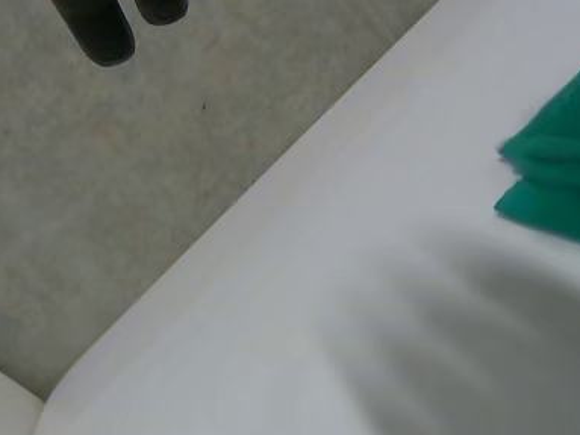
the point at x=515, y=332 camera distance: 0.22 m
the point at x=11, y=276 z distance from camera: 0.66 m
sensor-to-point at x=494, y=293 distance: 0.24 m
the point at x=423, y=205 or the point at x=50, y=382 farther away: the point at x=50, y=382
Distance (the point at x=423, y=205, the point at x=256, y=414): 0.15 m
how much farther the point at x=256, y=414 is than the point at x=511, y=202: 0.05 m
